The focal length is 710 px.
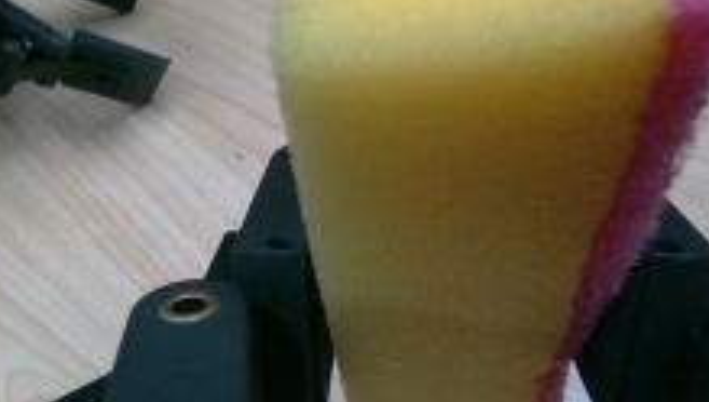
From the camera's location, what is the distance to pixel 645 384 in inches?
3.07

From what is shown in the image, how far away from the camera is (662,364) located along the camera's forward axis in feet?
0.25

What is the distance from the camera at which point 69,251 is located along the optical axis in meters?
0.26

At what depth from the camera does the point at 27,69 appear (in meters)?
0.26

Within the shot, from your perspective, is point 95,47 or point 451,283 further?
point 95,47

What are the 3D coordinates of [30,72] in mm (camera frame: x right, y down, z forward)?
(-120, -48, 265)

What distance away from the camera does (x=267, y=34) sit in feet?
1.10

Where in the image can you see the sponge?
(480,89)

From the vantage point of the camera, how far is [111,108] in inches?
12.39

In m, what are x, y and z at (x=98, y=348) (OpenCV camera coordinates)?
(-0.082, 0.047, 0.232)

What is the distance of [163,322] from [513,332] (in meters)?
0.03

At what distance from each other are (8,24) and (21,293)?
0.322ft

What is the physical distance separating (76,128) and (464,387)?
275mm

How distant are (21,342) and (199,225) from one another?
69mm

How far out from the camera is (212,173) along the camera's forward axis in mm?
279

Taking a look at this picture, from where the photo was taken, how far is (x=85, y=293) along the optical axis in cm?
24.8
